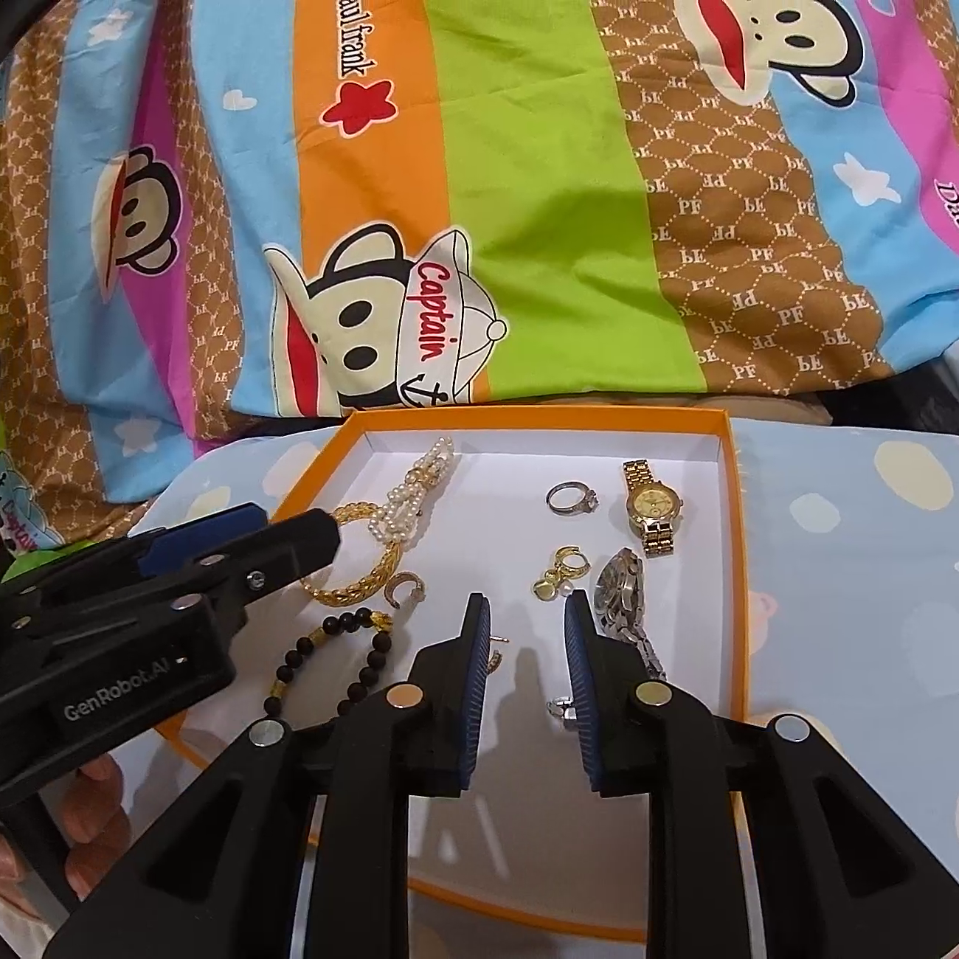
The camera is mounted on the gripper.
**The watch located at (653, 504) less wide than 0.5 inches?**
Nope

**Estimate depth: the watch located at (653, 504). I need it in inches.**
7.4

